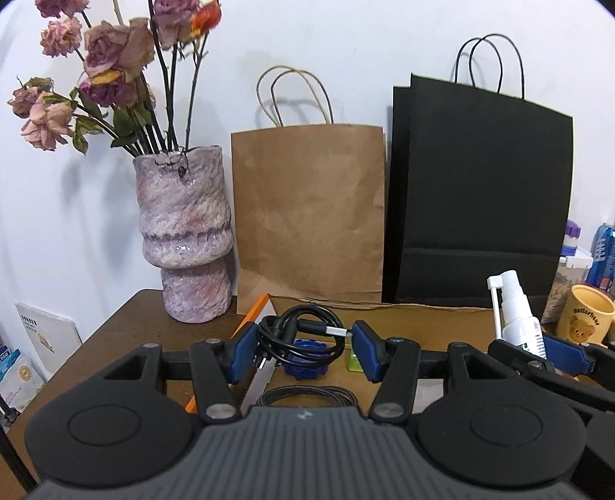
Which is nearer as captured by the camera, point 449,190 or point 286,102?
point 449,190

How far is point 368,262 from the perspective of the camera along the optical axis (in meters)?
0.364

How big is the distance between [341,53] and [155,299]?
0.494 metres

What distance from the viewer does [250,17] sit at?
1.043ft

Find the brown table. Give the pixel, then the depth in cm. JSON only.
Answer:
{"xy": [115, 334], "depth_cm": 34.6}

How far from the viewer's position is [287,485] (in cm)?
3.8

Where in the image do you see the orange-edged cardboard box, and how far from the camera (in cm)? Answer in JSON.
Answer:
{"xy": [253, 312], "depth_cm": 29.2}

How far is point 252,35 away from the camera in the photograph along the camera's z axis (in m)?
0.330

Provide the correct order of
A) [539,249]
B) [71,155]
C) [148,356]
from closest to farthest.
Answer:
[148,356]
[539,249]
[71,155]

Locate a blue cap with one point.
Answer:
(307,372)

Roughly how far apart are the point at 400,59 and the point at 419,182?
0.679 ft

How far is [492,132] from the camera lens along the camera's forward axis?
257 mm

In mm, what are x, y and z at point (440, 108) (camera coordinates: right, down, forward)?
(147, -163, 259)

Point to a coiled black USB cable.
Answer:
(300, 332)

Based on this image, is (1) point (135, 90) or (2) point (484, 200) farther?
(2) point (484, 200)

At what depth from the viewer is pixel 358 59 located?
333mm

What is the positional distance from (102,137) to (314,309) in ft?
1.744

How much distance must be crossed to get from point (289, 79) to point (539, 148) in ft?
1.159

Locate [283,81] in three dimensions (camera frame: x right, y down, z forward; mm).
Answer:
(-33, -252, 358)

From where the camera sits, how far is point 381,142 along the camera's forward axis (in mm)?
335

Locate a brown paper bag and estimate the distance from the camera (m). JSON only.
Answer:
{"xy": [307, 215], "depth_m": 0.359}

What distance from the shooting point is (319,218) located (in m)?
0.357
